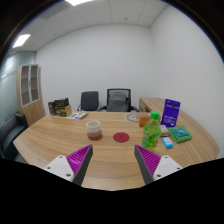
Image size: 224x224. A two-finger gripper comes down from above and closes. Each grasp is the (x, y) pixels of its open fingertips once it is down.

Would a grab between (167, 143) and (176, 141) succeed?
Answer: No

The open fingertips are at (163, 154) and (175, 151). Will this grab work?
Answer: No

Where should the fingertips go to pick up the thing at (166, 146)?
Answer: [[162, 147], [174, 145]]

